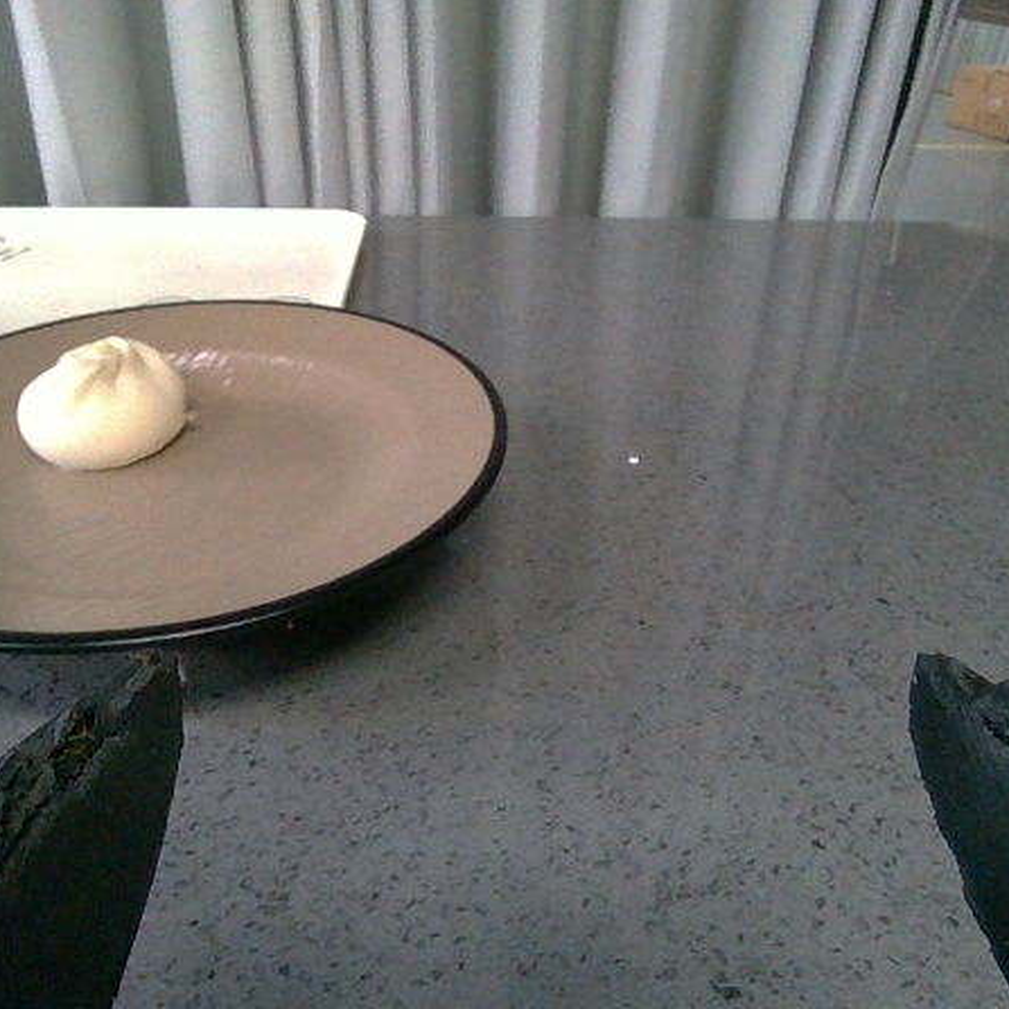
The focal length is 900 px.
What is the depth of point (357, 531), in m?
0.263
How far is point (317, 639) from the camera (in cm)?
27.5
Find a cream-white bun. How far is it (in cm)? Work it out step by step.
Pixel: (109, 405)
Opposite edges: (20, 433), (181, 379)
Size in the image = √((181 − 20)² + (433 − 379)²) = 170 px
Actual size ≈ 5.7 cm
Distance = focal length × actual size ÷ size in the image = 900 × 5.7 ÷ 170 = 30.2 cm
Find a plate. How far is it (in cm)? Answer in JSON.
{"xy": [341, 443], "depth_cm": 33.2}
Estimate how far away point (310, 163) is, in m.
0.700
